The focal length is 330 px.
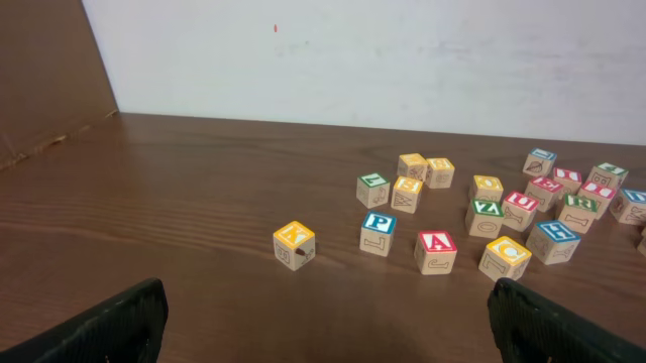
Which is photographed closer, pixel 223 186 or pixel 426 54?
pixel 223 186

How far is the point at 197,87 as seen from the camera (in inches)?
24.69

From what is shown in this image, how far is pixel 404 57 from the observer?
1.789 ft

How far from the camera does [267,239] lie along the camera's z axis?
35.6cm

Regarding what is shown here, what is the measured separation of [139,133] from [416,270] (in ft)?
1.75

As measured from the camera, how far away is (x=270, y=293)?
0.29 m

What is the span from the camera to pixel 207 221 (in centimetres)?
38.2

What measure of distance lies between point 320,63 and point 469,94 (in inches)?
10.34

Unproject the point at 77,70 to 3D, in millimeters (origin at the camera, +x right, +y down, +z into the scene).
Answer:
(-448, -202, 585)

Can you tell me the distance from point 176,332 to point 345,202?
0.23 metres

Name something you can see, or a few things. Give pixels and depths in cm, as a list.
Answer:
- white wall [405,50]: 53.9 cm
- block [435,251]: 30.0 cm

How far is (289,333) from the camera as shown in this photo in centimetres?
26.2

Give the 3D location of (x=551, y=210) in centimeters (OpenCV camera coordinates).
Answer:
(28.0, 3.5, 40.2)

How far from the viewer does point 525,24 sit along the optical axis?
49.5 centimetres

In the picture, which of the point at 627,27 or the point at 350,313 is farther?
the point at 627,27

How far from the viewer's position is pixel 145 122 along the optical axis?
0.64 meters

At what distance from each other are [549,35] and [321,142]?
1.278ft
